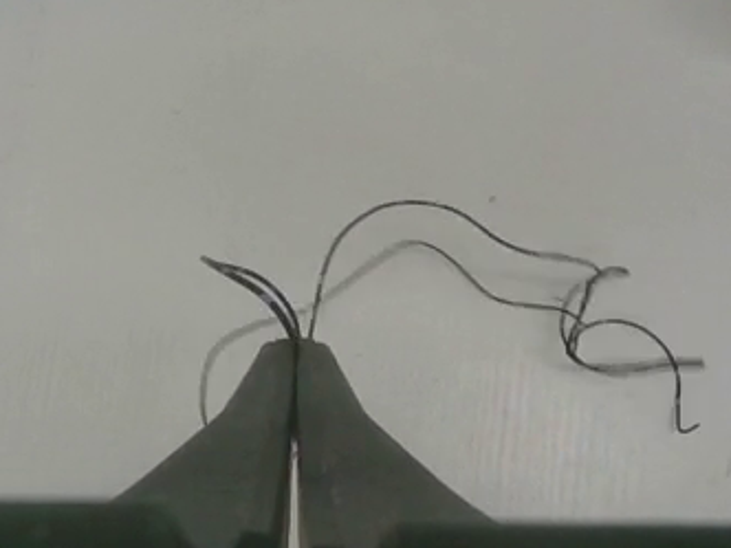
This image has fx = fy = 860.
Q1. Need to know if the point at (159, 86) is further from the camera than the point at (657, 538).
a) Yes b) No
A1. a

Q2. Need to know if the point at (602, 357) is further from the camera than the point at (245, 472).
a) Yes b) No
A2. a

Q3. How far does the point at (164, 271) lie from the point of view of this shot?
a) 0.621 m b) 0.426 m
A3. b

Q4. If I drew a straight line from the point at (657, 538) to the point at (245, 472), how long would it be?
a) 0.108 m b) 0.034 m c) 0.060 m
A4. c

